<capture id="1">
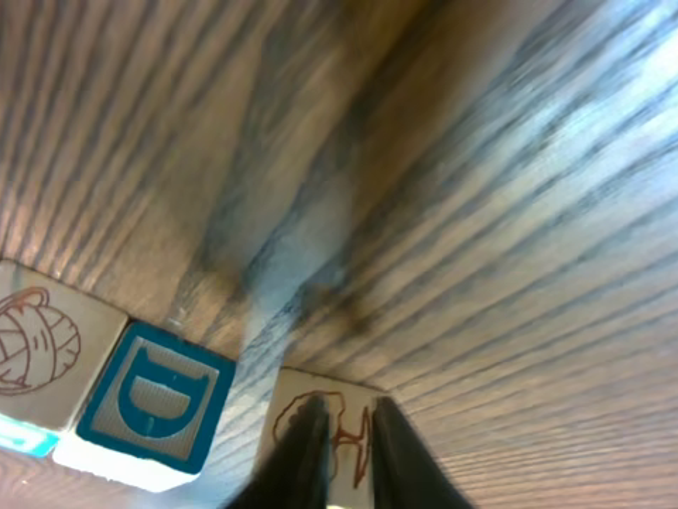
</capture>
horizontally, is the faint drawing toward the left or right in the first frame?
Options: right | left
left

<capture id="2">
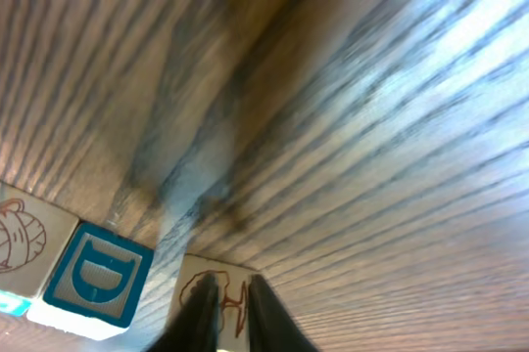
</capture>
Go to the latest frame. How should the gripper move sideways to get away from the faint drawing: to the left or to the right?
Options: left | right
right

